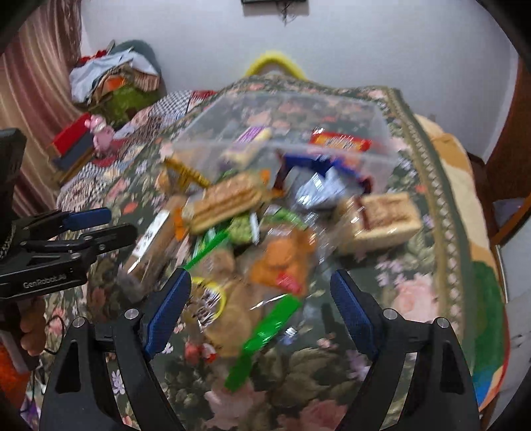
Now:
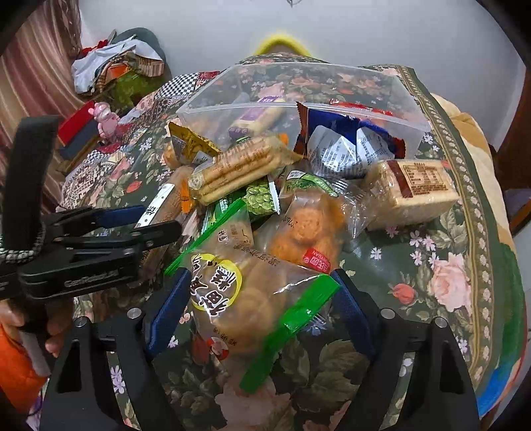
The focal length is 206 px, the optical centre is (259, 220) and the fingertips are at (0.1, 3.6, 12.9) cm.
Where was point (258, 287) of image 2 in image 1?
[238, 304]
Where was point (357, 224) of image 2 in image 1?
[323, 252]
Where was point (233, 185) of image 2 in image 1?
[220, 217]
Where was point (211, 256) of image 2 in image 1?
[200, 279]
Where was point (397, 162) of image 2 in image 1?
[363, 197]
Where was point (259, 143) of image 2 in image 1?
[243, 182]
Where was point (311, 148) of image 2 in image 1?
[288, 185]
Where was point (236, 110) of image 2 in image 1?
[225, 143]
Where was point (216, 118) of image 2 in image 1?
[207, 148]
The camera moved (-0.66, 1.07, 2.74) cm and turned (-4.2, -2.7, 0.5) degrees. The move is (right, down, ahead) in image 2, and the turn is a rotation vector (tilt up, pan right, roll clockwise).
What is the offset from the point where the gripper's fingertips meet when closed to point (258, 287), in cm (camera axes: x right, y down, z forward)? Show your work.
In image 1: (238, 304)
Lens distortion: small
With the camera's turn undone = (238, 304) rotated by (4.2, 2.7, -0.5) degrees = (249, 287)
Shift in x = 249 - 258 = -9 px, too small to triangulate
Estimated depth ~ 9.7 cm
Right of the camera ~ -0.1 cm
Down from the camera ~ 3.3 cm
Offset = (right, down, depth) - fingertips = (-0.1, 3.3, 9.7) - (0.1, 3.6, 12.9) = (-0.2, -0.3, -3.2) cm
Between the fingers? maybe
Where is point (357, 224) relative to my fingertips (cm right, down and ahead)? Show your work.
In image 1: (323, 252)
Lens distortion: too large to triangulate
Estimated depth ~ 13.3 cm
Right of the camera ~ 6.9 cm
Down from the camera ~ 0.3 cm
Offset = (right, down, depth) - fingertips = (6.9, 0.3, 13.3) - (0.1, 3.6, 12.9) = (6.8, -3.3, 0.4) cm
Between the fingers? no
